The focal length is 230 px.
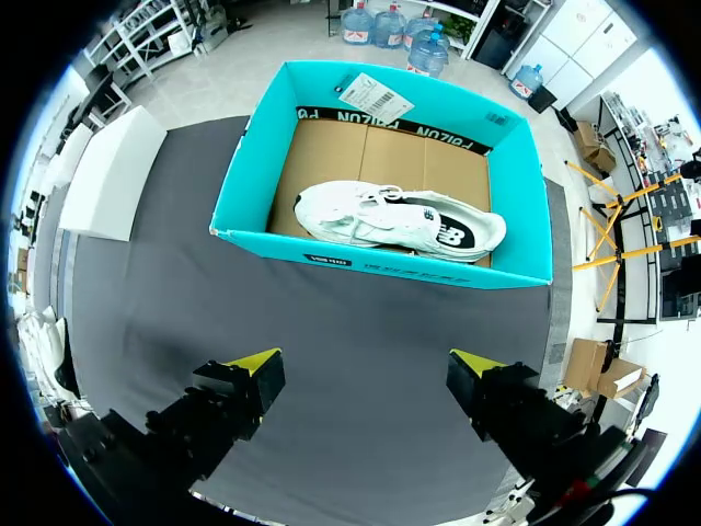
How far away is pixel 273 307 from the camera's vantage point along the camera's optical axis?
34.0 centimetres

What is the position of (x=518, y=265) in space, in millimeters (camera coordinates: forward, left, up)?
(296, -230, 6)

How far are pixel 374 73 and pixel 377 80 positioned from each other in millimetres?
14

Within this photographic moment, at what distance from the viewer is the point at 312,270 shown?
0.353m

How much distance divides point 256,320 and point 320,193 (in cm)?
22.1

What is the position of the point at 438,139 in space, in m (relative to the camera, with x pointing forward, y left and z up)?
(0.389, -0.142, 0.257)

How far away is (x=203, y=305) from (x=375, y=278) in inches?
12.07

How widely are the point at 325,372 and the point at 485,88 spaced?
2.709 feet

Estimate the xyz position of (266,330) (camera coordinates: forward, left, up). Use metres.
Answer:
(0.335, 0.161, -0.097)

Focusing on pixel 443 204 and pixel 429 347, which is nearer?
pixel 443 204

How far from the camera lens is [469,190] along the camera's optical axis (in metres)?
0.387

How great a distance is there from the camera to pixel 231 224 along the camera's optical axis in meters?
0.229

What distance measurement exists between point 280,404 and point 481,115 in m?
0.597

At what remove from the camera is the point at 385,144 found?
382mm

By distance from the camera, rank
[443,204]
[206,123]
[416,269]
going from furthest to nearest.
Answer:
[206,123]
[443,204]
[416,269]

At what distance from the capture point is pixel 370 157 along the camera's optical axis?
1.237ft

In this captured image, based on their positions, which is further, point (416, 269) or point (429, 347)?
point (429, 347)

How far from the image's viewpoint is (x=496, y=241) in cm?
26.5

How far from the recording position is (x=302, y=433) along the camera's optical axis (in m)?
0.319

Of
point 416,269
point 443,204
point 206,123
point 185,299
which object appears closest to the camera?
point 416,269

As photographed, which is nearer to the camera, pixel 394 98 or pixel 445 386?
pixel 394 98

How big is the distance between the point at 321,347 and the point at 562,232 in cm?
60.1

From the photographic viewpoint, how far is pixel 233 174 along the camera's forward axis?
20.9cm
